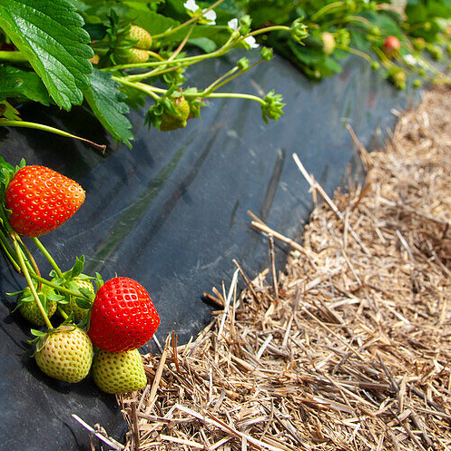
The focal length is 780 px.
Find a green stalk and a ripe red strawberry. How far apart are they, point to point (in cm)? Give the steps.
Green stalk: at (42, 128), depth ≈ 42.3 cm
Ripe red strawberry: at (41, 200), depth ≈ 35.6 cm
Difference in the image plane ≈ 3.6 cm
Depth difference = 42.3 - 35.6 = 6.7 cm
Total distance = √(difference in the image plane² + depth difference²) = √(3.6² + 6.7²) = 7.6 cm
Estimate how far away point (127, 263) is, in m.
0.431
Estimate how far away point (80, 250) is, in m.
0.417
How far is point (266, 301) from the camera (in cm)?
49.3
